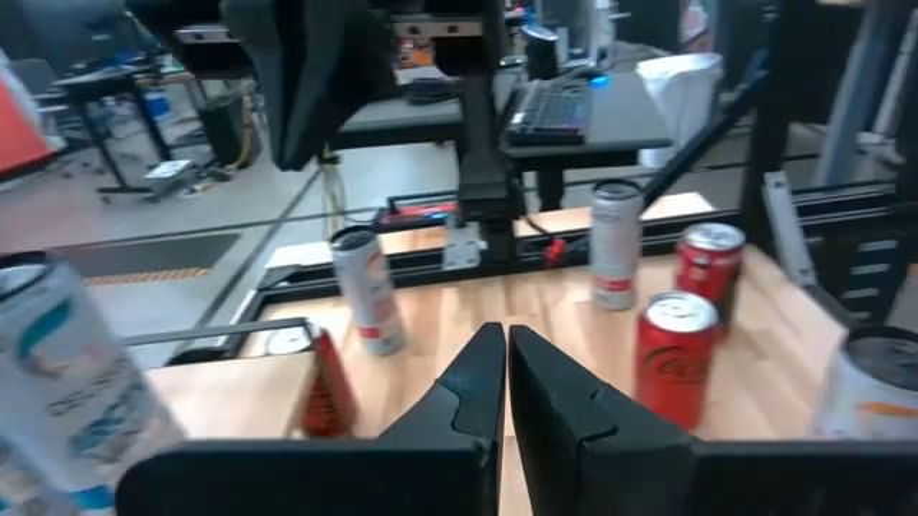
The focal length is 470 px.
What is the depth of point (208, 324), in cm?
213.5
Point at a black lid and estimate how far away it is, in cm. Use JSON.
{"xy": [881, 346], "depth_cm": 28.9}
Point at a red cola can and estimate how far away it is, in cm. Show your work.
Position in the image: (677, 323)
Edges: (637, 352), (710, 365)
Apparent size = √((710 - 637)² + (365 - 352)²) = 74 px
Real size ≈ 5.8 cm
Distance = focal length × real size / apparent size = 470 × 5.8 / 74 = 36.8 cm
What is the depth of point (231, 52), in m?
0.251
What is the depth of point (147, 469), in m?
0.034
